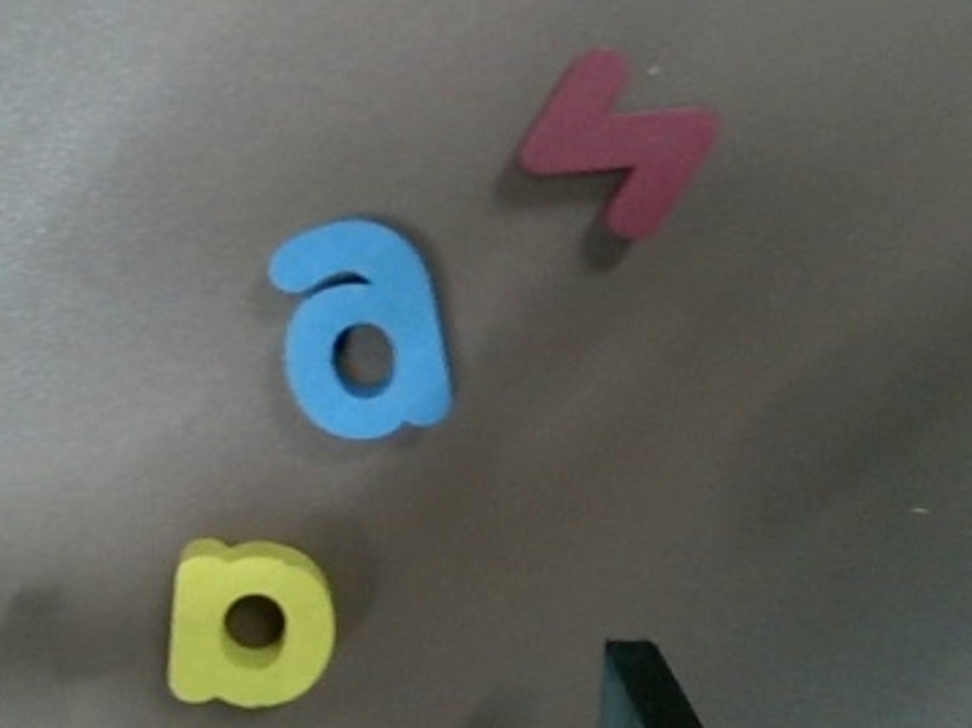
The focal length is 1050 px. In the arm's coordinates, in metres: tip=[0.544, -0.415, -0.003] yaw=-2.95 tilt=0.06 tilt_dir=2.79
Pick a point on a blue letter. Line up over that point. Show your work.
Blue letter: at (358, 271)
Spot straight below the gripper: (297, 660)
Gap right in the image ≈ 0.011 m
Gap up in the image ≈ 0.062 m
Image right, in the arm's axes = (cos(yaw), sin(yaw)) = (cos(-2.95), sin(-2.95)) = (-0.982, -0.190)
Image up, in the arm's axes = (-sin(yaw), cos(yaw)) = (0.190, -0.982)
Move = gap right · image right + gap up · image up = 0.011 · (-0.982, -0.190) + 0.062 · (0.190, -0.982) = (0.001, -0.063) m
Goal = tip + move = (0.544, -0.415) + (0.001, -0.063) = (0.545, -0.478) m
Length of the move = √(0.001² + (-0.063)²) = 0.063 m
Lined up before moving (within 0.02 m)? 0.063 ≥ 0.02, so no
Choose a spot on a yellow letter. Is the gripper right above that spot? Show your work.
Yellow letter: at (236, 675)
Spot straight below the gripper: (297, 660)
Gap right in the image ≈ -0.009 m
Gap up in the image ≈ -0.001 m
Image right, in the arm's axes = (cos(yaw), sin(yaw)) = (cos(-2.95), sin(-2.95)) = (-0.982, -0.190)
Image up, in the arm's axes = (-sin(yaw), cos(yaw)) = (0.190, -0.982)
Move = gap right · image right + gap up · image up = -0.009 · (-0.982, -0.190) + (-0.001) · (0.190, -0.982) = (0.009, 0.003) m
Goal = tip + move = (0.544, -0.415) + (0.009, 0.003) = (0.553, -0.412) m
Length of the move = √(0.009² + 0.003²) = 0.009 m
Lined up (within 0.02 m)? 0.009 < 0.02, so yes
